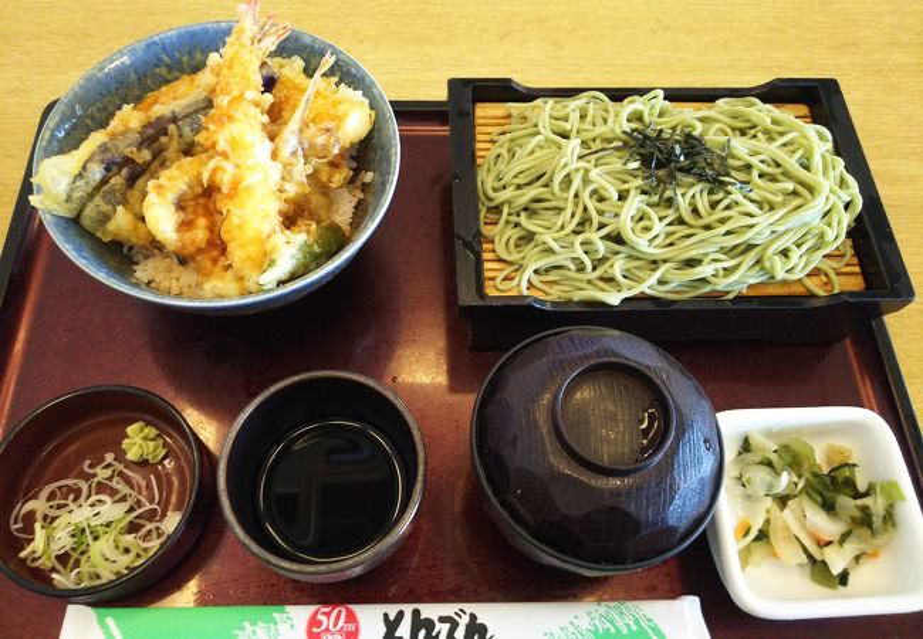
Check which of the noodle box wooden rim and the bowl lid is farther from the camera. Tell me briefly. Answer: Farther: the noodle box wooden rim
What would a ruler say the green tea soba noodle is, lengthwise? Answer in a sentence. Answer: It's 18.5 cm long.
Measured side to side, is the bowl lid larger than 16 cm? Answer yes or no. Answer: No.
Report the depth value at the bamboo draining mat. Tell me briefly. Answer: 41.8 cm from the camera.
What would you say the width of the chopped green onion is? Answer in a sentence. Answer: I'd say 6.7 cm.
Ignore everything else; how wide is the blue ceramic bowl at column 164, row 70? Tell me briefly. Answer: Something like 16.6 cm.
